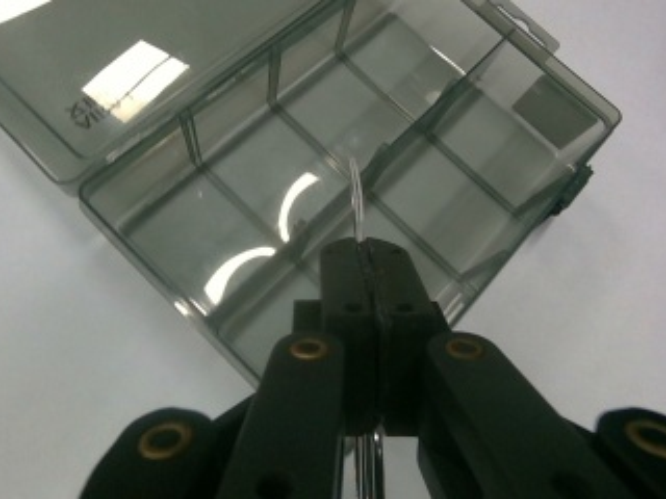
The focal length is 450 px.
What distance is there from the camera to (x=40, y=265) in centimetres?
17.9

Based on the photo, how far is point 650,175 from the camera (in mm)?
253

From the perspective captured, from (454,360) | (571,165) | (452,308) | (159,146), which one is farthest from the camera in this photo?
(571,165)

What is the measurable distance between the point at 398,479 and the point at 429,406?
12.9 centimetres

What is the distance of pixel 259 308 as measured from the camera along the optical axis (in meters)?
0.191

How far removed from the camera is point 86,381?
0.171 m

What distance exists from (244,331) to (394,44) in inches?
6.70

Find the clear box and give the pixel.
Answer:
(344, 177)

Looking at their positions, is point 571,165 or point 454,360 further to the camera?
point 571,165

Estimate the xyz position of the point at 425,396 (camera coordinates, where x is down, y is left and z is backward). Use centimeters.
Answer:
(2.4, -1.5, -7.5)

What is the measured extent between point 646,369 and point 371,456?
7.66 inches

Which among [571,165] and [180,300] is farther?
[571,165]

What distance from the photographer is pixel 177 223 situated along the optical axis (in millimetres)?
194

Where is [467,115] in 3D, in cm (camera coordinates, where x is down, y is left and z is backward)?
(-7.0, -7.0, -23.8)

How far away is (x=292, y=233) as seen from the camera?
8.01 inches

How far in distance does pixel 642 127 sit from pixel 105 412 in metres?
0.309

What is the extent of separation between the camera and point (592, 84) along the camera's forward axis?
263 millimetres

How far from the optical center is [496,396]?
6.2 cm
